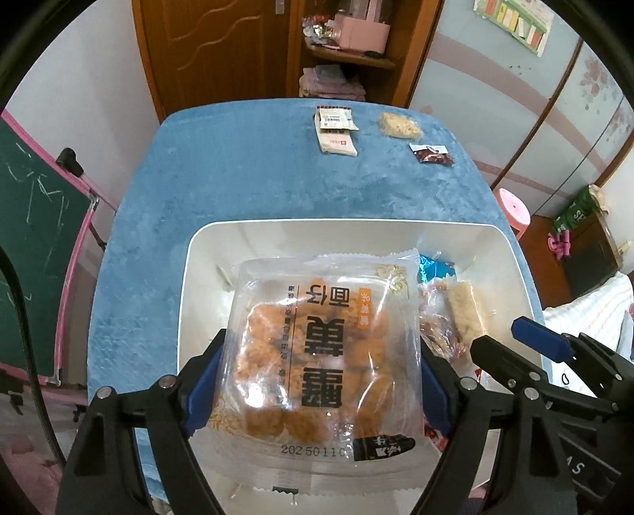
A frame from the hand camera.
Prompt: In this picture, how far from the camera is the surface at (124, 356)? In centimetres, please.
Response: That's 19.7 centimetres.

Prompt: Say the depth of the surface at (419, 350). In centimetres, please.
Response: 9.3 centimetres or so.

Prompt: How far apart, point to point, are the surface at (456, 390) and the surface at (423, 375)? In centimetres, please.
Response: I'd say 1.8 centimetres.

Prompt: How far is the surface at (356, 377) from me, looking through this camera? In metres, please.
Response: Roughly 0.088 metres.

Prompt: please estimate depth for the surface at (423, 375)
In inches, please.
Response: It's roughly 3.3 inches from the lens.

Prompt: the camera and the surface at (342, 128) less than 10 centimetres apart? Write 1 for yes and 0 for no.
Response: 0

